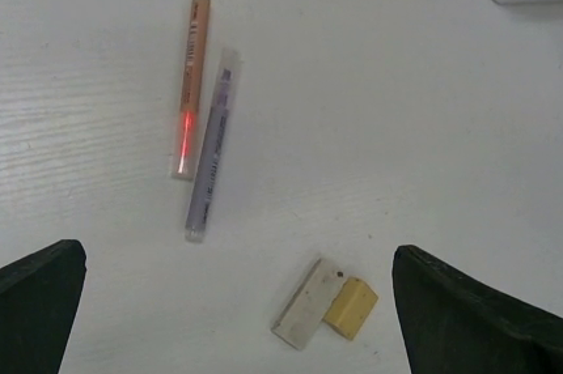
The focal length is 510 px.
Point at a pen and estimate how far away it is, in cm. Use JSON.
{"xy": [225, 81], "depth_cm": 31.8}
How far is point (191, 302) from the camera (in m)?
0.295
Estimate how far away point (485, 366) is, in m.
0.090
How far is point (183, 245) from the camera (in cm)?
29.8
